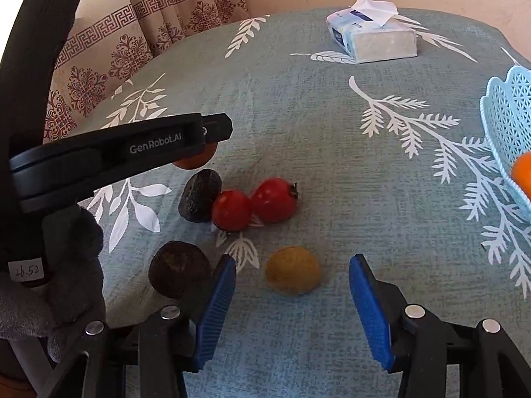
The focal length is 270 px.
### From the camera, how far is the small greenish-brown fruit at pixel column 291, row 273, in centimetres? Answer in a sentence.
From the lens, the small greenish-brown fruit at pixel column 291, row 273 is about 13.2 cm away.

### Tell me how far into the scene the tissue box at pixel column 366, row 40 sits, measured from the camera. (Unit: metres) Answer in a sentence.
The range from the camera to the tissue box at pixel column 366, row 40 is 0.281 m.

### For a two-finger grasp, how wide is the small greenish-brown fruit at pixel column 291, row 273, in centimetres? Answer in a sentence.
From the image, the width of the small greenish-brown fruit at pixel column 291, row 273 is estimated at 2.9 cm.

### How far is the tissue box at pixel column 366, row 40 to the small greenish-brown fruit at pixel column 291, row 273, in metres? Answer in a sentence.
The estimated distance from the small greenish-brown fruit at pixel column 291, row 273 to the tissue box at pixel column 366, row 40 is 0.288 m.

